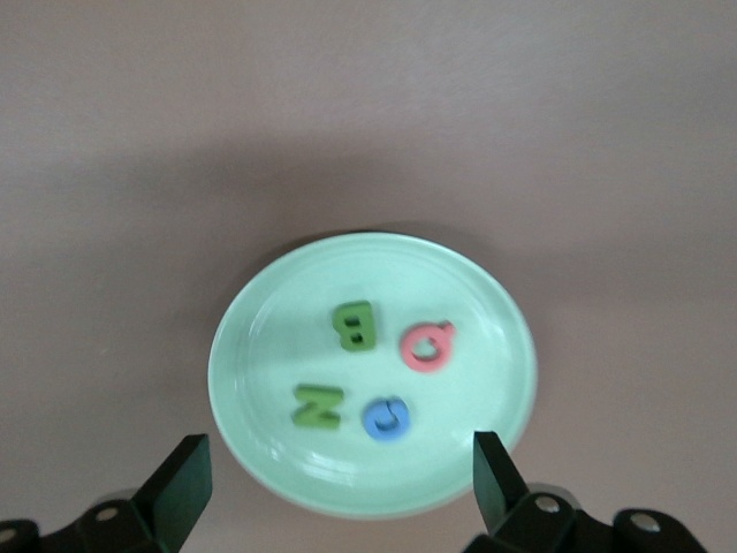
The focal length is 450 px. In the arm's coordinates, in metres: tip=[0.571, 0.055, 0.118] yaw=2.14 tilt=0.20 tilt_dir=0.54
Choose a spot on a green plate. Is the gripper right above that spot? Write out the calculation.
Green plate: at (278, 340)
Spot straight below the gripper: (352, 318)
Error right in the picture ≈ -0.047 m
Error up in the picture ≈ -0.018 m
Picture right, in the arm's axes = (cos(yaw), sin(yaw)) = (cos(2.14), sin(2.14)) = (-0.539, 0.842)
Picture up, in the arm's axes = (-sin(yaw), cos(yaw)) = (-0.842, -0.539)
Move = error right * picture right + error up * picture up = -0.047 * (-0.539, 0.842) + (-0.018) * (-0.842, -0.539) = (0.040, -0.030) m
New position = tip + move = (0.571, 0.055) + (0.040, -0.030) = (0.611, 0.025) m
Length of the move = sqrt(0.040^2 + (-0.030)^2) = 0.050 m
Lined up (within 0.02 m)? 0.050 >= 0.02, so no
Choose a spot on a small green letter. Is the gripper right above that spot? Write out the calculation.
Small green letter: at (351, 319)
Spot straight below the gripper: (352, 318)
Error right in the picture ≈ 0.000 m
Error up in the picture ≈ -0.004 m
Picture right, in the arm's axes = (cos(yaw), sin(yaw)) = (cos(2.14), sin(2.14)) = (-0.539, 0.842)
Picture up, in the arm's axes = (-sin(yaw), cos(yaw)) = (-0.842, -0.539)
Move = error right * picture right + error up * picture up = 0.000 * (-0.539, 0.842) + (-0.004) * (-0.842, -0.539) = (0.003, 0.002) m
New position = tip + move = (0.571, 0.055) + (0.003, 0.002) = (0.574, 0.057) m
Length of the move = sqrt(0.003^2 + 0.002^2) = 0.004 m
Lined up (within 0.02 m)? 0.004 < 0.02, so yes
